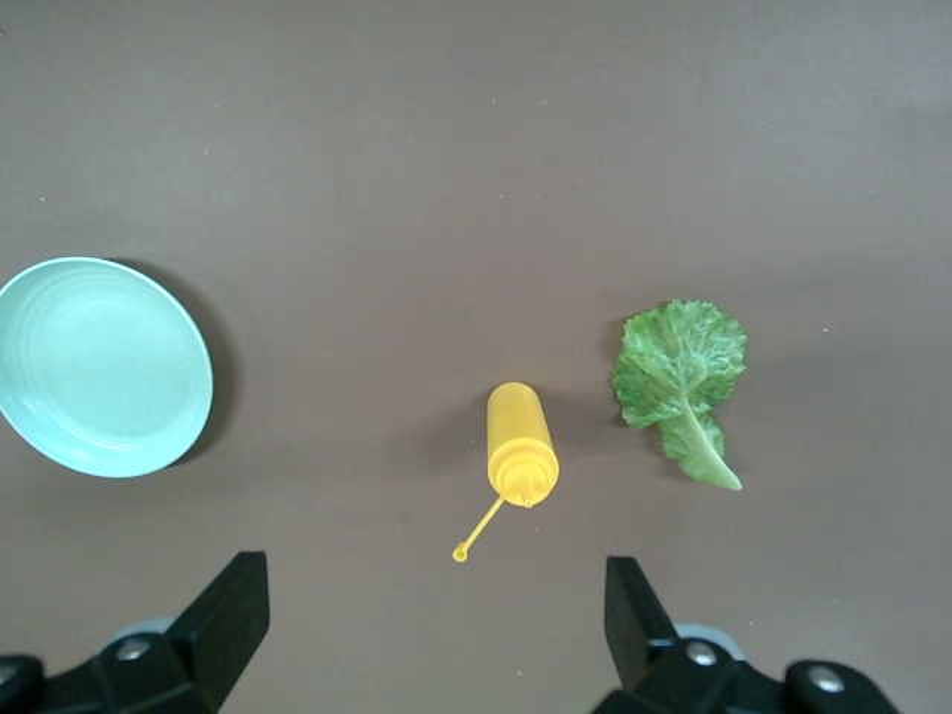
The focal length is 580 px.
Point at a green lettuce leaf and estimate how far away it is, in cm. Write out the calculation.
Location: (679, 365)
Edge pixels: (676, 458), (681, 302)
Size in pixels = sqrt((681 - 676)^2 + (458 - 302)^2) = 156 px
Physical size: about 13.8 cm
Distance from the camera = focal length * physical size / size in pixels = 580 * 13.8 / 156 = 51.3 cm
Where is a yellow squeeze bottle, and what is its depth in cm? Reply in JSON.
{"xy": [524, 464], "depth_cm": 37.6}
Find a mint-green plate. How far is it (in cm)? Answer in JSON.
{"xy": [104, 357], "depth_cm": 50.9}
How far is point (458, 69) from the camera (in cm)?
44.7
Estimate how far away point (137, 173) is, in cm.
47.3
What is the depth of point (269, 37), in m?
0.444
